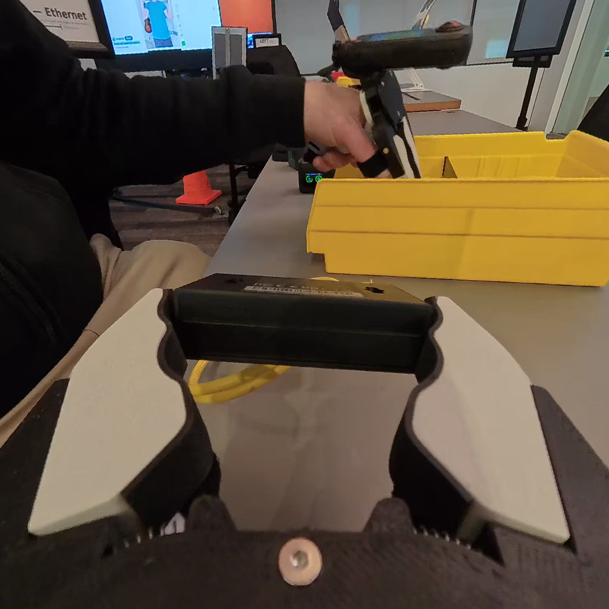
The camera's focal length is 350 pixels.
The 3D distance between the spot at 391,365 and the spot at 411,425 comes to 4.3 centimetres.
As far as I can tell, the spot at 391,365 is 11.5 centimetres from the camera.
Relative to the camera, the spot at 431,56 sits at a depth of 34.3 centimetres.
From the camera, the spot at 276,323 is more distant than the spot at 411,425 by 3.7 centimetres.
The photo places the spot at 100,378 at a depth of 8.2 centimetres.
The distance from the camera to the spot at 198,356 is 11.4 centimetres.
